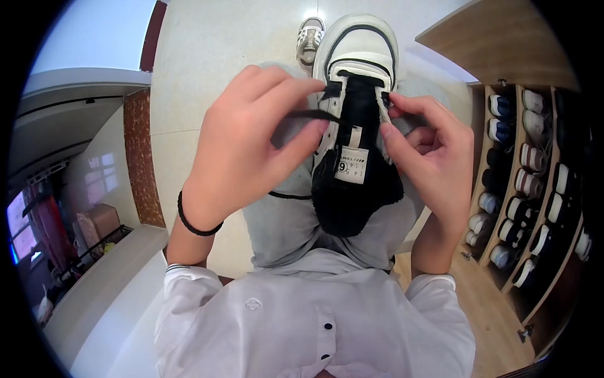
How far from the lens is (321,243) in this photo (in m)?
0.393

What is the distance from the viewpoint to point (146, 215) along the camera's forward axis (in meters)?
0.918

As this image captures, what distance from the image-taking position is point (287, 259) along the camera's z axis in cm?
36.0

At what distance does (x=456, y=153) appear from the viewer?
11.5 cm

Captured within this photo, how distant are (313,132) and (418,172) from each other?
3.71 inches

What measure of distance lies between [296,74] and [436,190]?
0.178 meters

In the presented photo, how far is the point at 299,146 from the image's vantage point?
0.146 metres

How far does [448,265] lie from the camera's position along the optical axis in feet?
0.803

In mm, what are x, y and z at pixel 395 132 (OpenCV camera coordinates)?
(80, -50, 149)

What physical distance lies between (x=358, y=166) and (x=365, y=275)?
0.246m

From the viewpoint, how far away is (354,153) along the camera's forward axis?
203 millimetres

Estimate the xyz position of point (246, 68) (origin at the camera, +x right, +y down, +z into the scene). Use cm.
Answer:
(-4.6, -9.8, 13.1)

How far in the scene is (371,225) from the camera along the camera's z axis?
28.5cm

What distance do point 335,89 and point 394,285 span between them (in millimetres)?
308

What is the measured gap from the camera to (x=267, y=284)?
27.1cm

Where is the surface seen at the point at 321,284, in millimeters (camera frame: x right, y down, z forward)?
(29, 151, 284)
